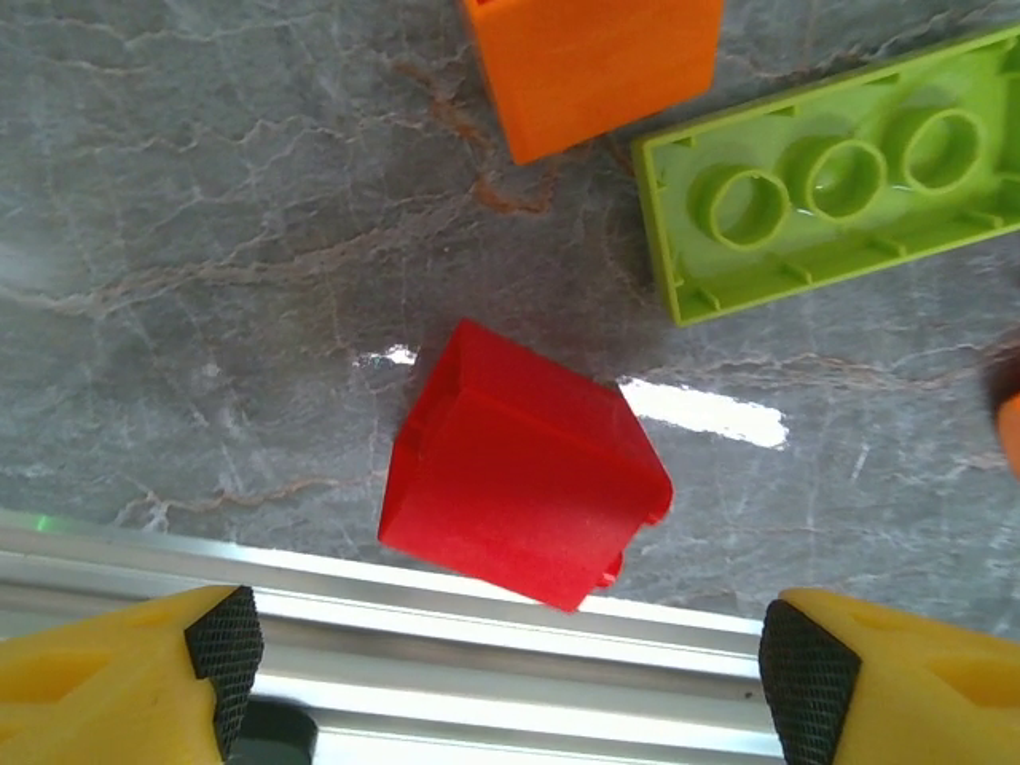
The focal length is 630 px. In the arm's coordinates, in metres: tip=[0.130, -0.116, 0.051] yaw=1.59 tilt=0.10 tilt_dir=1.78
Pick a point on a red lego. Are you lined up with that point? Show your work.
Red lego: pixel (526, 469)
Where the gripper would land: (503, 561)
Offset right in the image ≈ 0.004 m
Offset up in the image ≈ 0.018 m
Image right, in the arm's axes = (cos(yaw), sin(yaw)) = (cos(1.59), sin(1.59)) = (-0.019, 1.000)
Image up, in the arm's axes = (-sin(yaw), cos(yaw)) = (-1.000, -0.019)
Move = offset right × image right + offset up × image up = 0.004 × (-0.019, 1.000) + 0.018 × (-1.000, -0.019) = (-0.018, 0.004) m
Goal = tip + move = (0.130, -0.116) + (-0.018, 0.004) = (0.112, -0.112) m
Distance to move = √((-0.018)² + 0.004²) = 0.018 m
Lined up (within 0.02 m)? 0.018 < 0.02, so yes
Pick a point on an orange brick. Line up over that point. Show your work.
Orange brick: pixel (576, 67)
Where the gripper would land: (503, 561)
Offset right in the image ≈ 0.012 m
Offset up in the image ≈ 0.074 m
Image right, in the arm's axes = (cos(yaw), sin(yaw)) = (cos(1.59), sin(1.59)) = (-0.019, 1.000)
Image up, in the arm's axes = (-sin(yaw), cos(yaw)) = (-1.000, -0.019)
Move = offset right × image right + offset up × image up = 0.012 × (-0.019, 1.000) + 0.074 × (-1.000, -0.019) = (-0.074, 0.011) m
Goal = tip + move = (0.130, -0.116) + (-0.074, 0.011) = (0.056, -0.105) m
Distance to move = √((-0.074)² + 0.011²) = 0.075 m
Lined up to begin with (within 0.02 m)? 0.075 ≥ 0.02, so no
